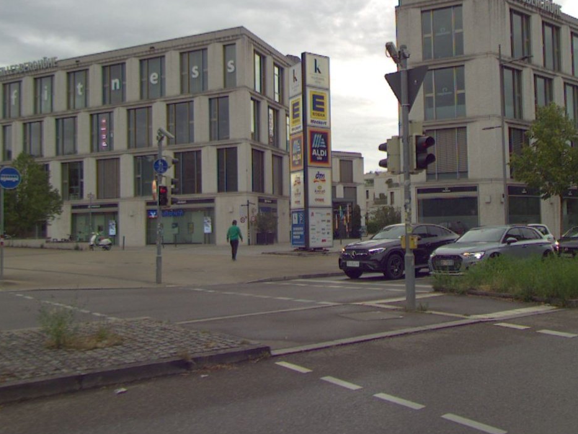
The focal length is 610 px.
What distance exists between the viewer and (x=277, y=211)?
53.4 metres

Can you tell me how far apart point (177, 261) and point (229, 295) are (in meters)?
11.2

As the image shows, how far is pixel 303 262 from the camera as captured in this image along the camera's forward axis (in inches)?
832

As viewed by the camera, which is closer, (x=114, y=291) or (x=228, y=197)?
(x=114, y=291)

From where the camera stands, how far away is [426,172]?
41181 mm

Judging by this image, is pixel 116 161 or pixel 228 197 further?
pixel 116 161

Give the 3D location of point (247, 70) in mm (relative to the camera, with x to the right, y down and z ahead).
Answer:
(-3265, -11126, 48009)

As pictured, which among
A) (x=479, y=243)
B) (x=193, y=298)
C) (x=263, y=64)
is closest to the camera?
(x=193, y=298)

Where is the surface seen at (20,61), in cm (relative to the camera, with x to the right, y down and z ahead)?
(-2538, -1411, 5778)

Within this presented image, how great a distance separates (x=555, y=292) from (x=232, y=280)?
7721 mm

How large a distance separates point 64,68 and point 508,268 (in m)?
52.4

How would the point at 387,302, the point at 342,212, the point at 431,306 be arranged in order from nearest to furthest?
the point at 431,306, the point at 387,302, the point at 342,212

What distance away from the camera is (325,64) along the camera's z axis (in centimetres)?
3113

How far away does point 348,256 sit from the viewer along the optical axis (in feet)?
59.5

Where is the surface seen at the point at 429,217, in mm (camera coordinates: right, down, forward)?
(9424, -31, 40789)

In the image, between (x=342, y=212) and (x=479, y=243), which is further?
(x=342, y=212)

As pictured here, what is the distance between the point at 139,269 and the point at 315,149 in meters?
13.8

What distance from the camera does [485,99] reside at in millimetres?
39096

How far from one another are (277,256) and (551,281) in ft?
47.6

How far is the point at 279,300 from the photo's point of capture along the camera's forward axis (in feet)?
34.6

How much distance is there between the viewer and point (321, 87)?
30.8 meters

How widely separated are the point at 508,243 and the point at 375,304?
7.83m

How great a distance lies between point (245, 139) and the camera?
4746 centimetres
